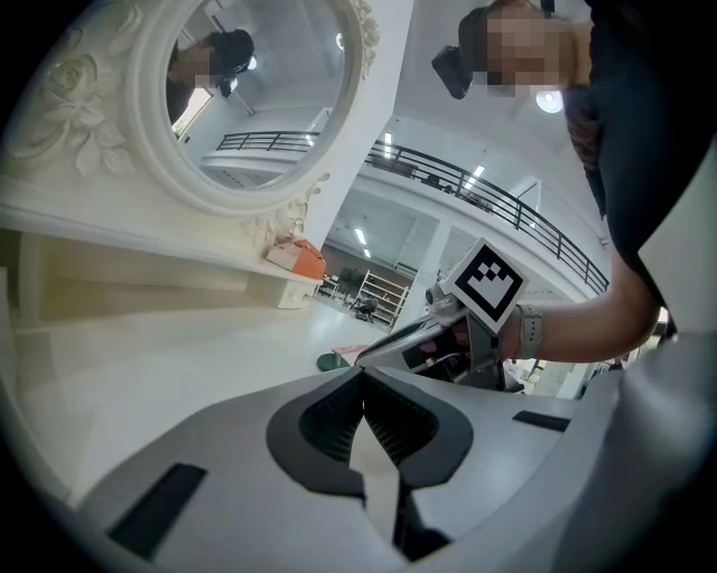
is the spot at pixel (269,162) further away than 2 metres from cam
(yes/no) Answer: yes
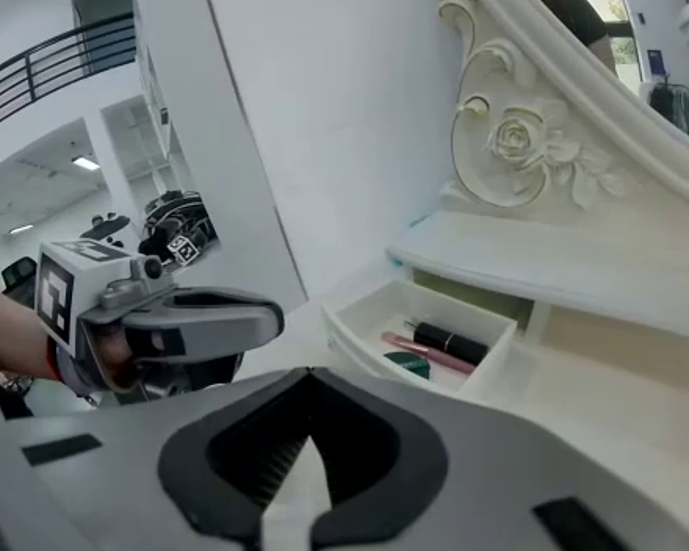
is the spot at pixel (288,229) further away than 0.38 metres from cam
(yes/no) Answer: yes
